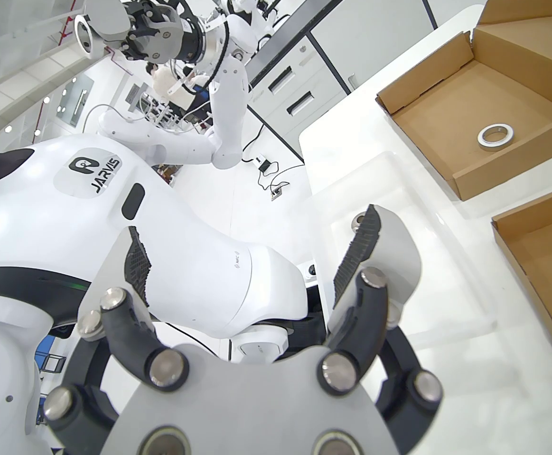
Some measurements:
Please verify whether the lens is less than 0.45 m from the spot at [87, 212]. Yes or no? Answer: yes
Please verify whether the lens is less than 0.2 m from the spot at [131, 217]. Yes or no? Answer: no
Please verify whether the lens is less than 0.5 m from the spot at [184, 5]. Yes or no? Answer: yes
